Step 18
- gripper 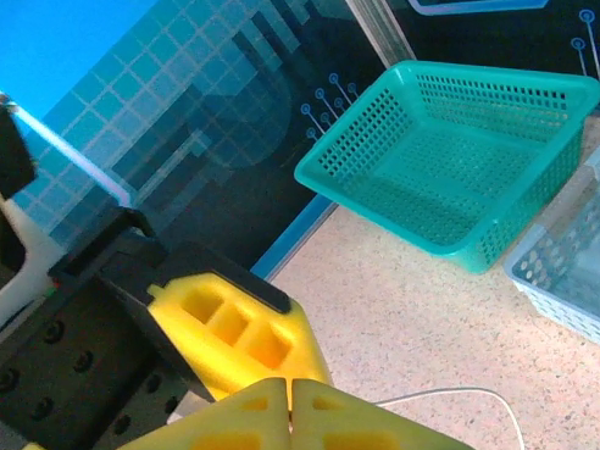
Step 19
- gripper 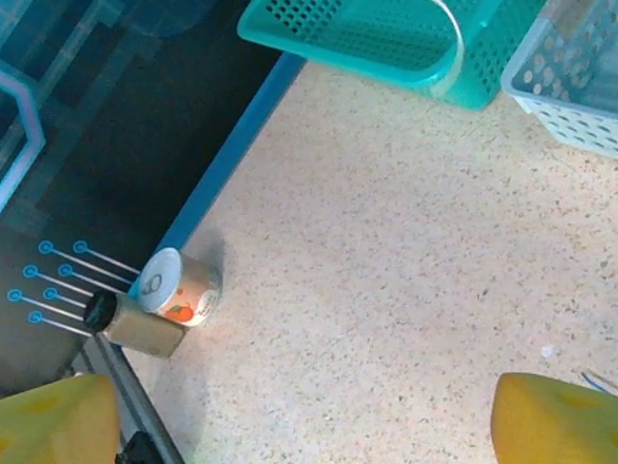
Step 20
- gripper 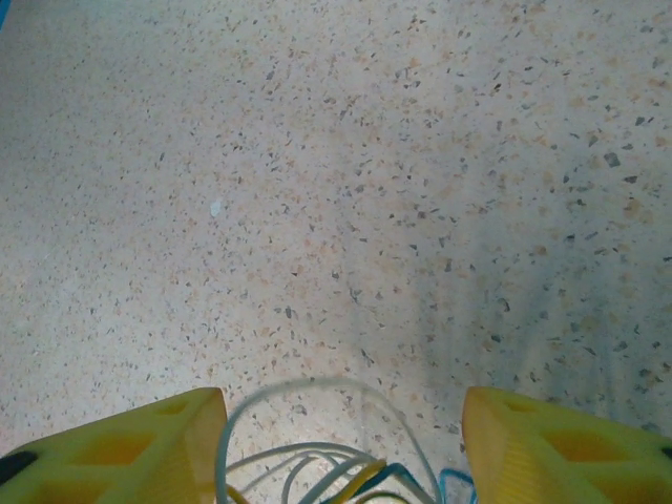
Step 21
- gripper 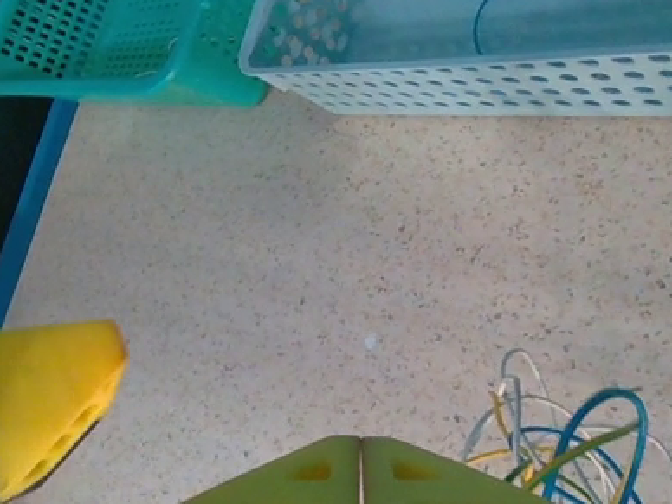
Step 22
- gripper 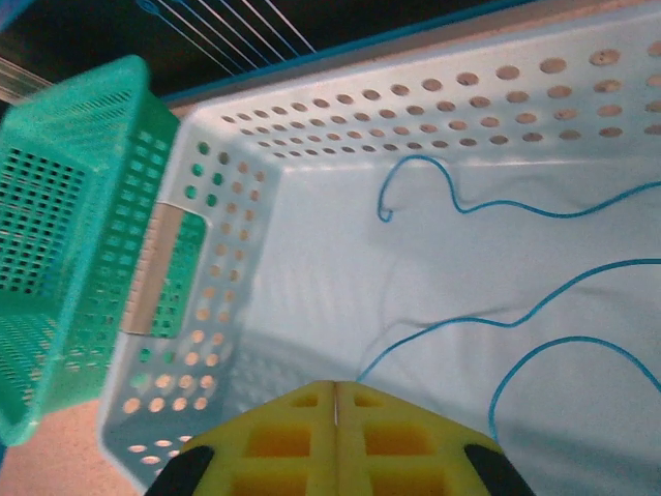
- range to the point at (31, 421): 23.3 cm
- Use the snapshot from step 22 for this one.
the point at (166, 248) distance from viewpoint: 24.6 cm
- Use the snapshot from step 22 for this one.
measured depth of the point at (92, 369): 26.7 cm
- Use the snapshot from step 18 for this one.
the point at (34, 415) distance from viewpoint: 12.9 cm
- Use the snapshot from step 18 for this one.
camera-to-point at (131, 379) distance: 15.4 cm
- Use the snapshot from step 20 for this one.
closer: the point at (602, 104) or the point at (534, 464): The point at (534, 464)
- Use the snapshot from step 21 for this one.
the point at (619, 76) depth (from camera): 29.2 cm
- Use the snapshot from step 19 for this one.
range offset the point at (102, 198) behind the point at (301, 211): 11.5 cm
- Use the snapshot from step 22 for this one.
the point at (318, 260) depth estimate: 26.6 cm
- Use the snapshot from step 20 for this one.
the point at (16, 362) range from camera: 29.2 cm
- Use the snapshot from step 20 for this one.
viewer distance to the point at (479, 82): 14.3 cm
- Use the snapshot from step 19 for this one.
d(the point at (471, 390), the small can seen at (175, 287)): 32.2 cm
